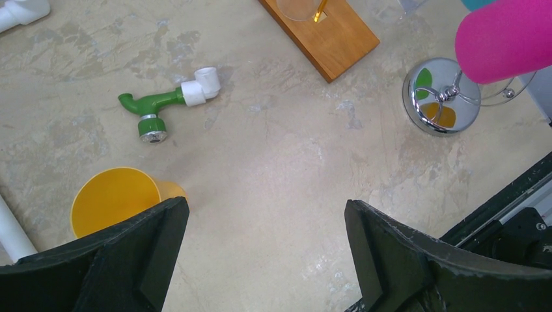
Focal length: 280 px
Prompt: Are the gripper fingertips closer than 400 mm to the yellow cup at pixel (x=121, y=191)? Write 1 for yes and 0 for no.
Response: 1

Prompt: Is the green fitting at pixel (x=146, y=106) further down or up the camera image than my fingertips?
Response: In the camera image, the green fitting at pixel (x=146, y=106) appears further up.

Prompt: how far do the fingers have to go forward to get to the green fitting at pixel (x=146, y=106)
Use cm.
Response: 25.4 cm more.

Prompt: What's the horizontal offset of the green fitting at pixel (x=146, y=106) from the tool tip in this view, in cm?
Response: Roughly 19.0 cm left.

